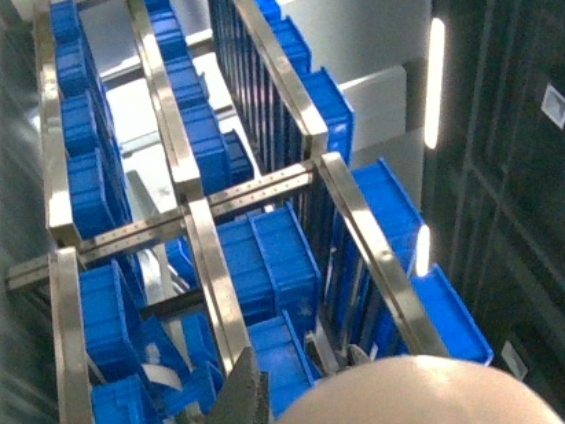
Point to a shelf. <191, 225>
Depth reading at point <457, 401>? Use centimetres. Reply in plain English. 8cm or so.
